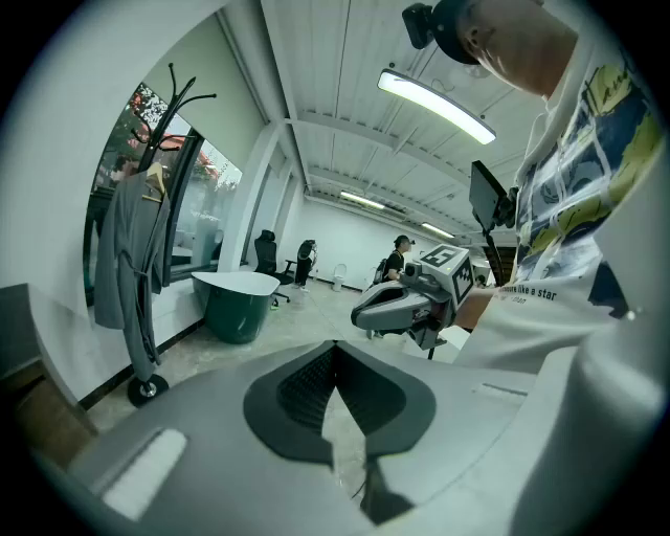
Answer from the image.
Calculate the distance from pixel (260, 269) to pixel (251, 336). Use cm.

The distance is about 139.4 centimetres.

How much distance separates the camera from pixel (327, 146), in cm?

Maybe 243.1 centimetres.

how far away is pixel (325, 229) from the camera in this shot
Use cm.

494.4 centimetres.

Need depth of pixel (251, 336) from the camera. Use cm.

I'd say 130.0 centimetres.

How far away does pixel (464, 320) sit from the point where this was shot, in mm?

I'd estimate 234 millimetres.

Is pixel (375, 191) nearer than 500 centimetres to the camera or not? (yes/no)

yes

